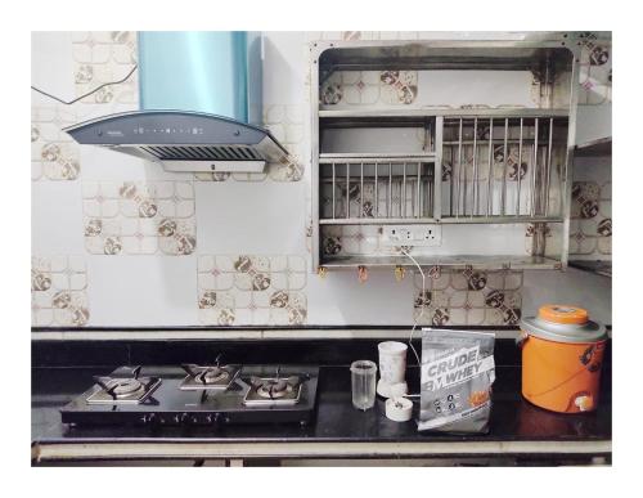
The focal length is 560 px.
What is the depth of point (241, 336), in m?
1.978
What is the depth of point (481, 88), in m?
1.895
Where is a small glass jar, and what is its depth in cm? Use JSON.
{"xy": [363, 384], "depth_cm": 165.5}
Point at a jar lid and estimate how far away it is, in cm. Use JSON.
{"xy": [563, 324], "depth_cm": 161.4}
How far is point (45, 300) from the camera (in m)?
1.974
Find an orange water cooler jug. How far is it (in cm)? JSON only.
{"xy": [562, 359], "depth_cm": 160.6}
